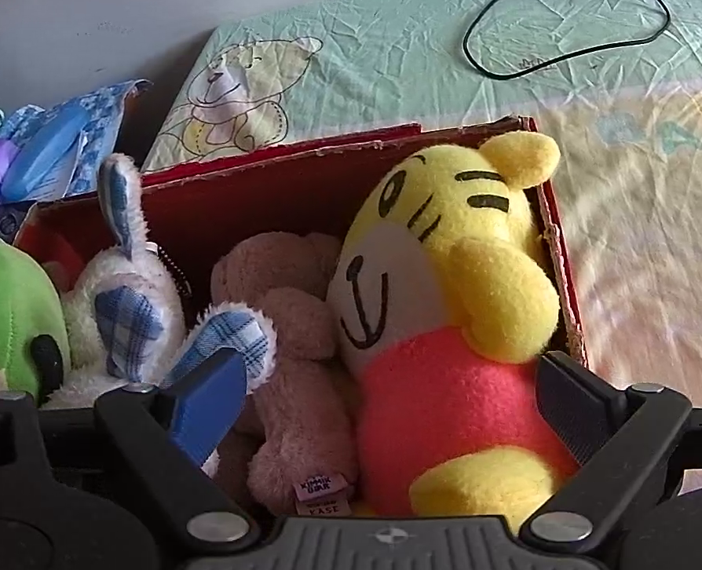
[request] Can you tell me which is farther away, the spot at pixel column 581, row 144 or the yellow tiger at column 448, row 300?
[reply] The spot at pixel column 581, row 144
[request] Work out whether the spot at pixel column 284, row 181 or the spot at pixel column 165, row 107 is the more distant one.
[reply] The spot at pixel column 165, row 107
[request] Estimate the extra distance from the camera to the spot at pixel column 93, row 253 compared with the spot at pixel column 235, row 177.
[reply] 59 millimeters
